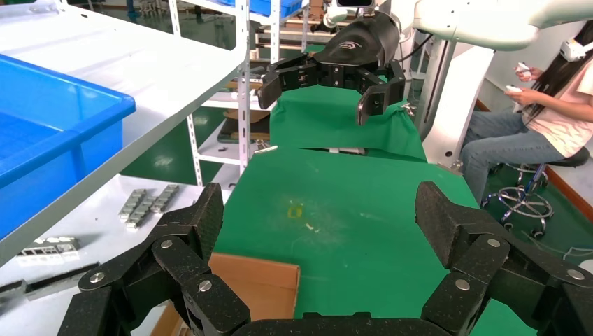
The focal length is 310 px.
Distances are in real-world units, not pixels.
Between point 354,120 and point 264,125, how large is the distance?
648 millimetres

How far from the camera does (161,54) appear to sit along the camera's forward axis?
0.644 meters

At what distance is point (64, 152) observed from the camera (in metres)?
0.272

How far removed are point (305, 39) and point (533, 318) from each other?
241.2 cm

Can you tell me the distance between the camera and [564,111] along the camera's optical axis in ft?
4.854

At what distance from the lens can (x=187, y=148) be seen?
8.087ft

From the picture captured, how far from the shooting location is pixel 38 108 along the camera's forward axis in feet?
1.224

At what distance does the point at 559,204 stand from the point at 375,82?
2570 mm

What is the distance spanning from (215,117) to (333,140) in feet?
6.366

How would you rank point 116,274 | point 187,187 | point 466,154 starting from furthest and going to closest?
point 466,154 → point 187,187 → point 116,274

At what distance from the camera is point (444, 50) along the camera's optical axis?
1.720 m

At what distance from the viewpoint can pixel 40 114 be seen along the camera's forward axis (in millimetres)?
378

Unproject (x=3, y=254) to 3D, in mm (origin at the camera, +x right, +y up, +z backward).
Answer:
(-231, -65, -238)

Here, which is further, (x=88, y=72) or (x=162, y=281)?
(x=88, y=72)

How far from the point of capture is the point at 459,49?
5.552 feet

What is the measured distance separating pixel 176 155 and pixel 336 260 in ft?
6.795

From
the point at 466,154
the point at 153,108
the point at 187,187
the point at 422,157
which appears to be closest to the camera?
the point at 153,108

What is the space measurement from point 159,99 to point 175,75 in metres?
0.115

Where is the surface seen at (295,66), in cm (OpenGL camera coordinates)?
(-0.2, 11.9, -34.4)

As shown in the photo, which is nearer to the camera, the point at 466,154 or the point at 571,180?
the point at 466,154

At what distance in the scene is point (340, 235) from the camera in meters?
0.641

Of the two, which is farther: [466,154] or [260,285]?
[466,154]

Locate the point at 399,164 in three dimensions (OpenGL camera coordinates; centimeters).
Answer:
(30.1, 2.2, -89.4)
